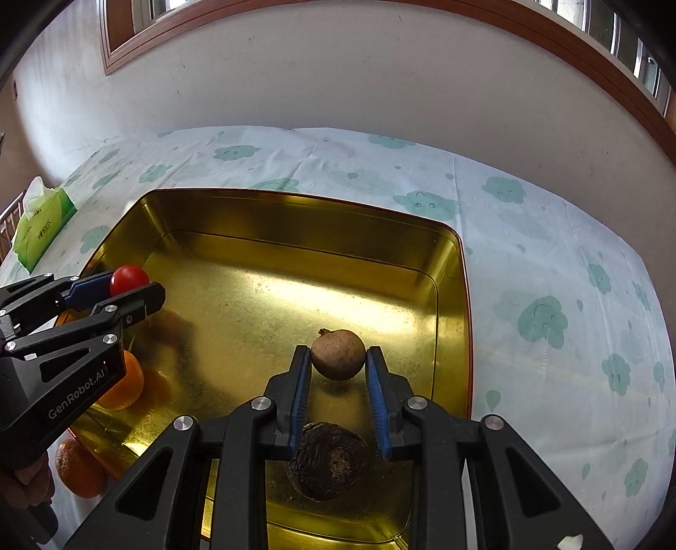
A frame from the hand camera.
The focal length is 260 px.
- the spot at (255,203) observed depth (metres): 0.16
- distance from the spot at (382,506) to the spot at (163,364) (metres): 0.15
- the spot at (451,101) depth value (metres): 0.32
- the spot at (451,101)–the spot at (193,363) distance (metres): 0.48
